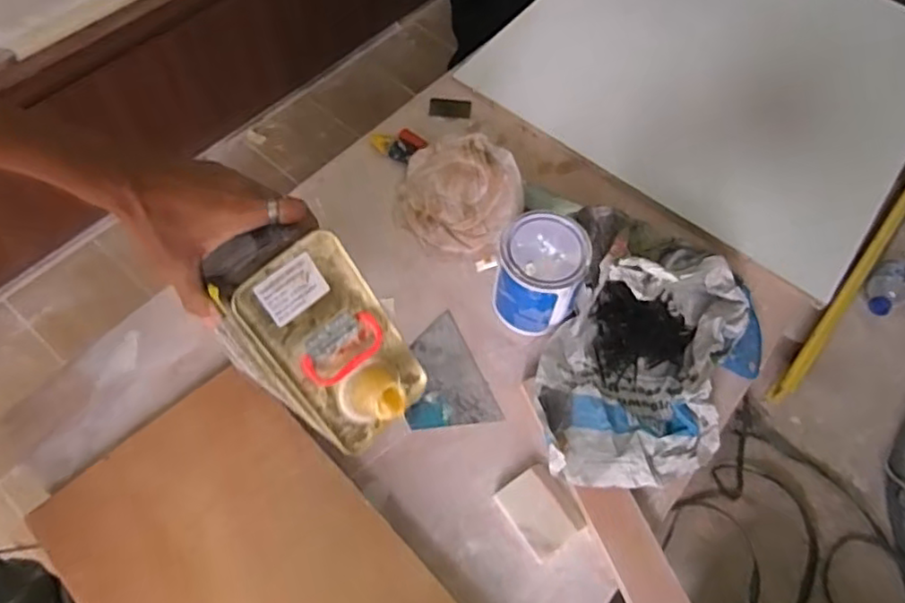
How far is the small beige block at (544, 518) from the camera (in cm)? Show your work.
Edges: (515, 476), (566, 546)
Actual size ≈ 9.0 cm
Size in the image = √((566 − 515)² + (546 − 476)²) = 87 px
Focal length ≈ 650 px
Distance from the camera = focal length × actual size ÷ size in the image = 650 × 9.0 ÷ 87 = 67.2 cm
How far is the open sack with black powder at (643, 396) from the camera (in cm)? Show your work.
Edges: (631, 255), (631, 491)
Actual size ≈ 25.6 cm
Size in the image = 491 − 255 = 236 px
Distance from the camera = focal length × actual size ÷ size in the image = 650 × 25.6 ÷ 236 = 70.5 cm
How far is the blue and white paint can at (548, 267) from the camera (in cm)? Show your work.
Edges: (542, 212), (542, 336)
Actual size ≈ 14.5 cm
Size in the image = 336 − 212 = 124 px
Distance from the camera = focal length × actual size ÷ size in the image = 650 × 14.5 ÷ 124 = 76.0 cm
